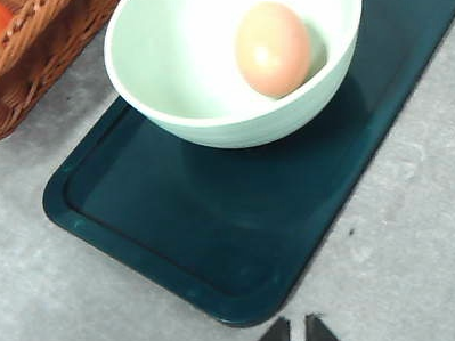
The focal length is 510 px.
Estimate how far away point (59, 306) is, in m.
0.275
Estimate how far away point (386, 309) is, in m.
0.243
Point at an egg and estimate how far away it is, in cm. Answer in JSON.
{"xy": [271, 37], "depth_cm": 27.2}
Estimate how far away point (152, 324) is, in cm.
26.2
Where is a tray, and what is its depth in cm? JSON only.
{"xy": [224, 227], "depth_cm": 27.5}
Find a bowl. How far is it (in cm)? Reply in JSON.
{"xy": [173, 25], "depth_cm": 30.0}
